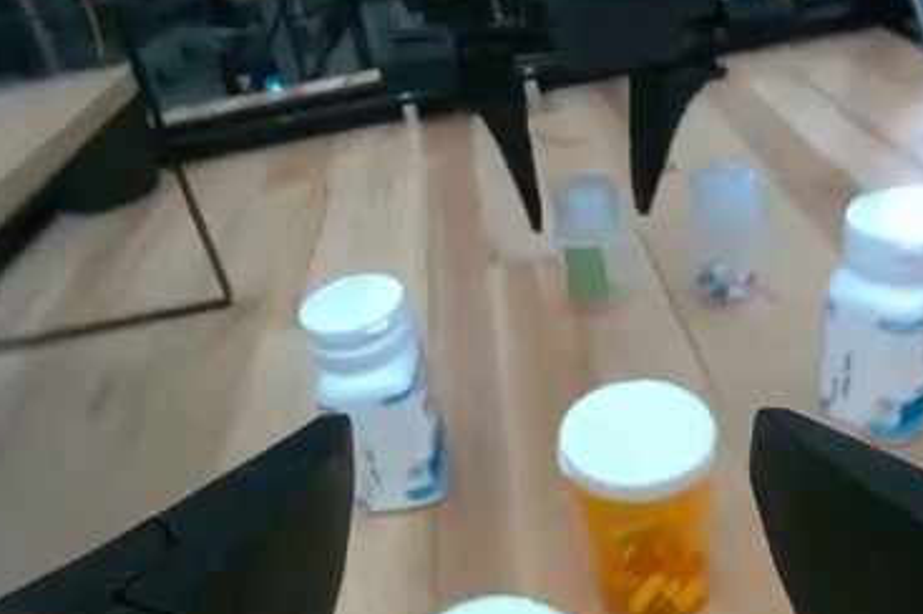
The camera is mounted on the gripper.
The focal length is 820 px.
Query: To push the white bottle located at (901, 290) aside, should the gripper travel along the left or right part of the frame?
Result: right
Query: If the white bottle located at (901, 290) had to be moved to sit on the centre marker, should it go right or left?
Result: left
